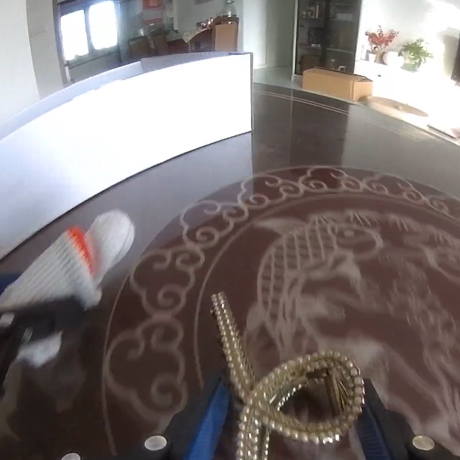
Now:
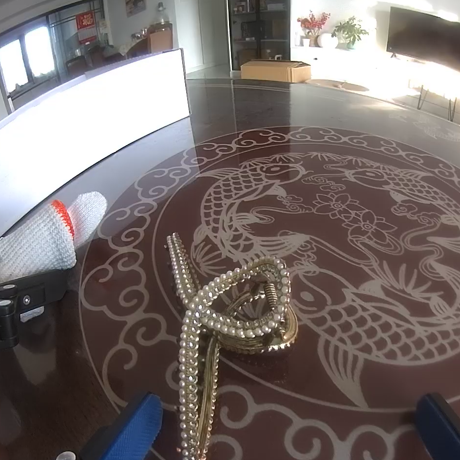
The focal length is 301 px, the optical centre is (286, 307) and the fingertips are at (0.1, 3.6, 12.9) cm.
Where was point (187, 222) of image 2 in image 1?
[240, 294]
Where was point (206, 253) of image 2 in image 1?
[262, 350]
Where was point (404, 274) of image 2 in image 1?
out of view
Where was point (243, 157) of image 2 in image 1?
[311, 207]
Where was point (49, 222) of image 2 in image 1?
[65, 258]
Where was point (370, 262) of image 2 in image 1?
[442, 390]
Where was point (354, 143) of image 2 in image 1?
[435, 208]
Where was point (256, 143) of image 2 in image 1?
[326, 187]
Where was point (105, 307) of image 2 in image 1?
[133, 391]
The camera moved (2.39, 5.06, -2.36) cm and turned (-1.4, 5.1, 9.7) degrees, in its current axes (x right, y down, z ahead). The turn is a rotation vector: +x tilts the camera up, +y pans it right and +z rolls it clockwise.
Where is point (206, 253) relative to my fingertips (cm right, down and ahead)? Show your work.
Match in image 1: (262, 350)
Lens distortion: small
Without the rotation = (262, 350) rotated by (1.4, -5.1, -9.7) degrees = (242, 349)
Shift in y = 349 - 253 = 96 px
Pixels from centre = 349 - 307 = 42 px
Depth = (focal length * move down - pixels from centre * move ahead) / shift = (301 * 5.06 - 42 * (-2.36)) / 96 = (1523.06 - (-99.12)) / 96 = 1622.18 / 96 = 16.9 cm
Right of the camera ≈ -4.7 cm
Down from the camera ≈ -3.2 cm
From the fingertips = (right, down, depth) - fingertips = (-4.7, -3.2, 16.9) - (0.1, 3.6, 12.9) = (-4.8, -6.8, 4.0) cm
Between the fingers? no
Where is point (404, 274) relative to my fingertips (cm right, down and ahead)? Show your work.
Match in image 1: out of view, so can't triangulate
Depth ≈ 15.5 cm
Right of the camera ≈ 6.5 cm
Down from the camera ≈ -1.8 cm
From the fingertips = (right, down, depth) - fingertips = (6.5, -1.8, 15.5) - (0.1, 3.6, 12.9) = (6.4, -5.4, 2.6) cm
Between the fingers? no
